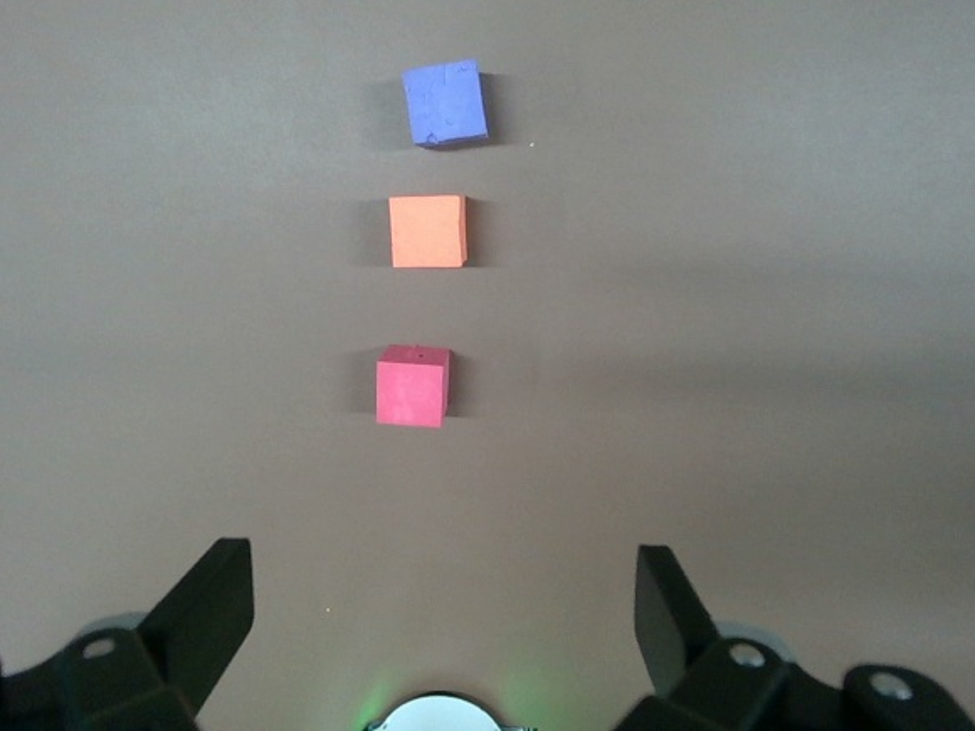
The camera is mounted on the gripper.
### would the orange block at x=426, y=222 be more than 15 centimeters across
No

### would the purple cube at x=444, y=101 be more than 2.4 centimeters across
Yes

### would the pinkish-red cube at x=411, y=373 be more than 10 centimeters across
No

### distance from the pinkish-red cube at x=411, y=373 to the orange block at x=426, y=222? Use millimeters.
About 135 millimeters apart.

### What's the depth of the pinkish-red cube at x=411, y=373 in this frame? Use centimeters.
The camera is 58.3 centimeters from the pinkish-red cube at x=411, y=373.

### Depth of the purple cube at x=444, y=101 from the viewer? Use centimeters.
Close to 53.2 centimeters.

